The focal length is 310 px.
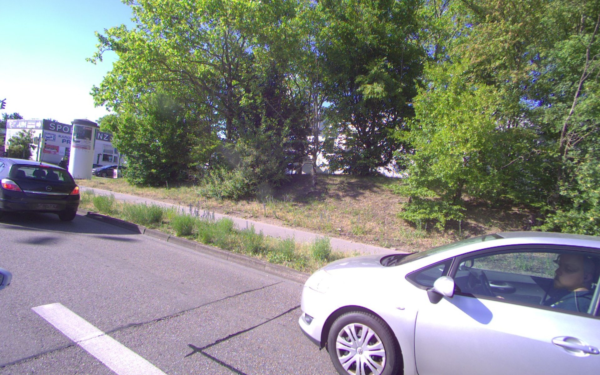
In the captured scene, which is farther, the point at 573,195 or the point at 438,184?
the point at 438,184

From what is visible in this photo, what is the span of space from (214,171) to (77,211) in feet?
24.7

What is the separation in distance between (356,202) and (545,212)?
6080 mm

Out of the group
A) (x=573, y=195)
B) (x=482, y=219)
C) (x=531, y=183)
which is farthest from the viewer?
(x=482, y=219)

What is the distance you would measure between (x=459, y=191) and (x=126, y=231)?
1071 centimetres

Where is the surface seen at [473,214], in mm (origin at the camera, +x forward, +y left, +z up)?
(10525, -5871, -621)

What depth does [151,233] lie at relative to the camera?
789cm

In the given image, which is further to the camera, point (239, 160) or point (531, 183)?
point (239, 160)

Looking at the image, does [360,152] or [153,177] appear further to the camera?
[153,177]

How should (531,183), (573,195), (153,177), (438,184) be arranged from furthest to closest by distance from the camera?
(153,177)
(438,184)
(531,183)
(573,195)

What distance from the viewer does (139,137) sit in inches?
667

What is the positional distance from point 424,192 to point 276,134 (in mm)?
9490

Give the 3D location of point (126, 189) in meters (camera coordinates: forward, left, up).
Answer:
(16.94, 9.63, 0.33)

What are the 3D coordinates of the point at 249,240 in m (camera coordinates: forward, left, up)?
(7.31, 1.23, -1.02)

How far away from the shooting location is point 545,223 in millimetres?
8840

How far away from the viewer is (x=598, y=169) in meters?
7.28

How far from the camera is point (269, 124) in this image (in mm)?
15209

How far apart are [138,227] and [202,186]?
7.19 meters

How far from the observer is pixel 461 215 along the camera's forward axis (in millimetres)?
9462

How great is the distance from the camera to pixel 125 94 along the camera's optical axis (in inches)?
516

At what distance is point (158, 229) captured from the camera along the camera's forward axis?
8.14 metres

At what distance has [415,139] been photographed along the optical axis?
38.0 ft

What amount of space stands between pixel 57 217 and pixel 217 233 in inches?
208
